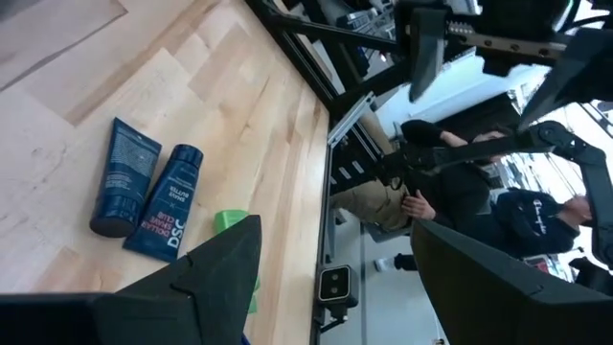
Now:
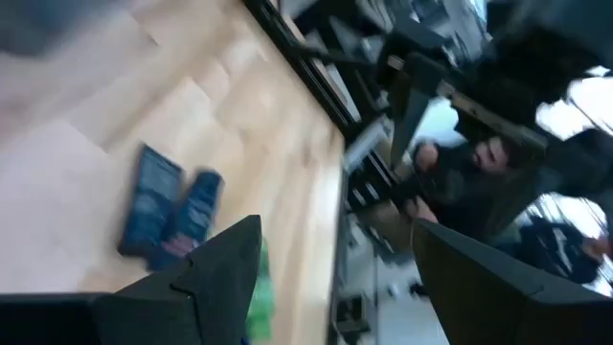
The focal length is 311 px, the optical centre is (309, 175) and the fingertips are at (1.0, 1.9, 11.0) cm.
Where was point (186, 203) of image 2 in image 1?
[165, 181]
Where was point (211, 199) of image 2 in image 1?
[192, 177]
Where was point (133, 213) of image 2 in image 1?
[107, 191]
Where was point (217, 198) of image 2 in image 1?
[198, 176]
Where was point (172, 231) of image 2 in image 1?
[151, 209]
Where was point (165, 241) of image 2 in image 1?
[143, 219]
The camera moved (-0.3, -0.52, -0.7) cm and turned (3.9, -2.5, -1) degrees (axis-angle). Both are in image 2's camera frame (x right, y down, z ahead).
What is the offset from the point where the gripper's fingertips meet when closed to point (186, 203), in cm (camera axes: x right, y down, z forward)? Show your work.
In image 1: (165, 181)
Lens distortion: small
With the camera's turn undone = (165, 181) rotated by (-3.9, 2.5, 1) degrees = (180, 200)
Shift in x = 180 - 186 = -6 px, too small to triangulate
Depth ≈ 27.4 cm
Right of the camera = (x - centre x) × depth / focal length = (186 - 309) × 27.4 / 311 = -10.8 cm
Down from the camera = (y - centre y) × depth / focal length = (203 - 175) × 27.4 / 311 = 2.5 cm
Offset = (right, down, depth) - fingertips = (-10.8, 2.5, 27.4) - (1.0, 1.9, 11.0) = (-11.8, 0.6, 16.4) cm
Would the fingertips close on that exact spot? no
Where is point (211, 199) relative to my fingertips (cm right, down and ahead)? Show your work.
In image 1: (192, 177)
Lens distortion: small
With the camera's turn undone = (192, 177) rotated by (-3.9, 2.5, 1) degrees = (207, 196)
Shift in x = 207 - 211 = -4 px, too small to triangulate
Depth ≈ 29.0 cm
Right of the camera = (x - centre x) × depth / focal length = (211 - 309) × 29.0 / 311 = -9.1 cm
Down from the camera = (y - centre y) × depth / focal length = (199 - 175) × 29.0 / 311 = 2.2 cm
Offset = (right, down, depth) - fingertips = (-9.1, 2.2, 29.0) - (1.0, 1.9, 11.0) = (-10.1, 0.3, 18.0) cm
Would the fingertips close on that exact spot? no
